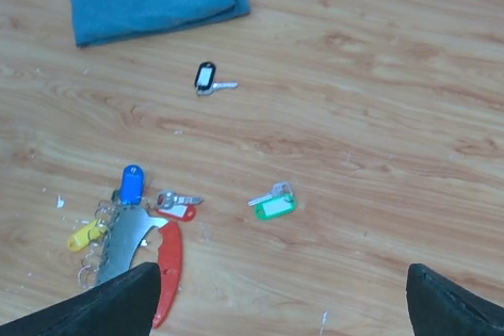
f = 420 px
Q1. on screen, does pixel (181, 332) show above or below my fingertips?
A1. below

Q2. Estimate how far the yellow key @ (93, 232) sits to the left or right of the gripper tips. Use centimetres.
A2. 22.5cm left

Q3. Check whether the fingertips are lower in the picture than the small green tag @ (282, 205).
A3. yes

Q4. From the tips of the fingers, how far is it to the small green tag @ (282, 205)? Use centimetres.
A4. 33.0cm

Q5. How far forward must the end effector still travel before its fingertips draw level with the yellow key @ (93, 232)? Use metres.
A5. 0.208m

